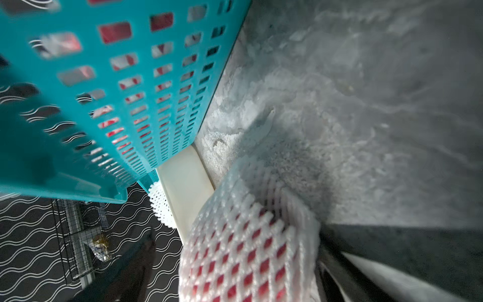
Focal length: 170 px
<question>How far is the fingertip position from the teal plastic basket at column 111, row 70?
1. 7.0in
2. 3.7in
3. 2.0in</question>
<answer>2</answer>
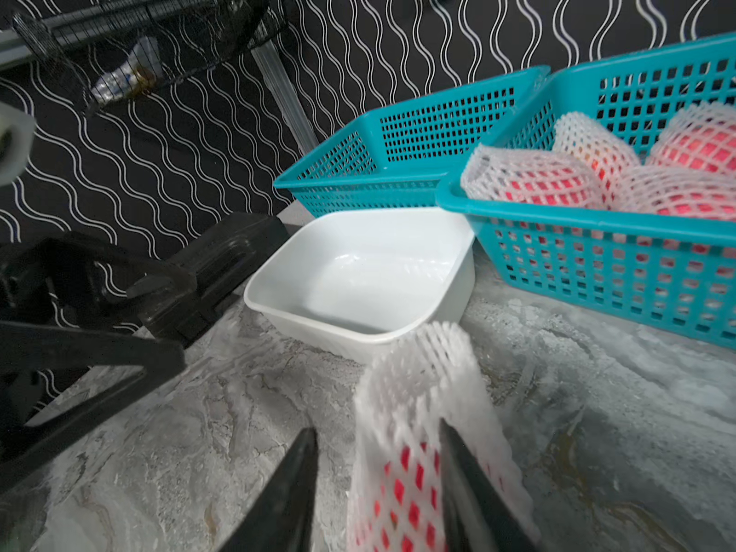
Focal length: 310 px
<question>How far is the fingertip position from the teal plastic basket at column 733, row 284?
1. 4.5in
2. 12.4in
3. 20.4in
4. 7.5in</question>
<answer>4</answer>
